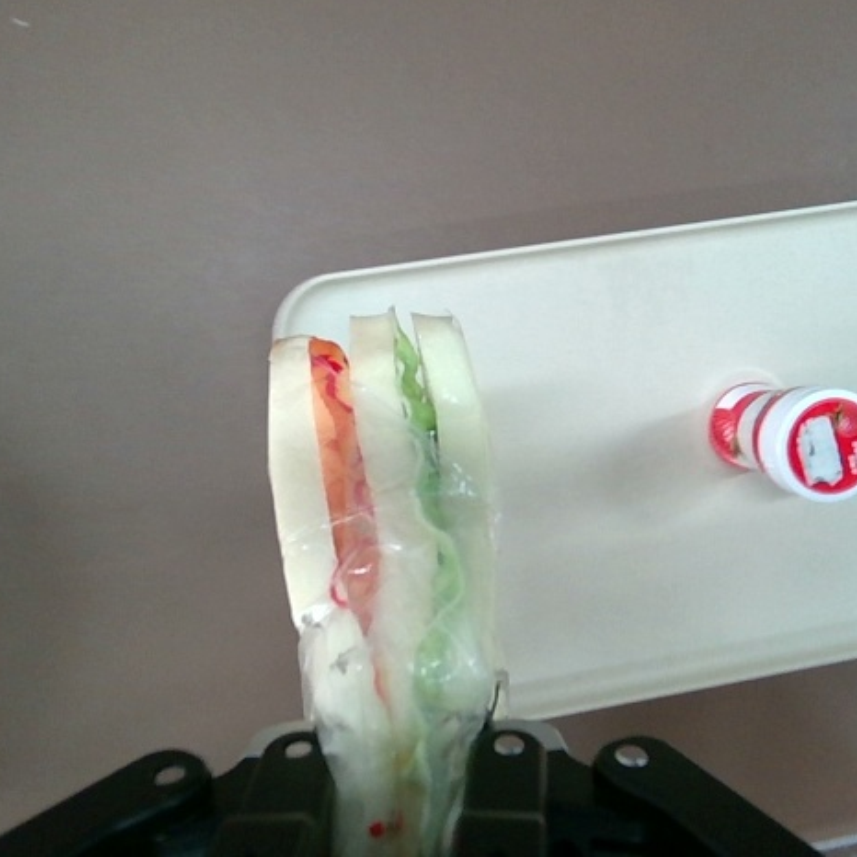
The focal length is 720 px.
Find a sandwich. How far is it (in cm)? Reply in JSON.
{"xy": [388, 547], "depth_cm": 13.7}
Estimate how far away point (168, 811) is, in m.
0.099
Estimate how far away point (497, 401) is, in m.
0.397
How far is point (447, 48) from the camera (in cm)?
37.9
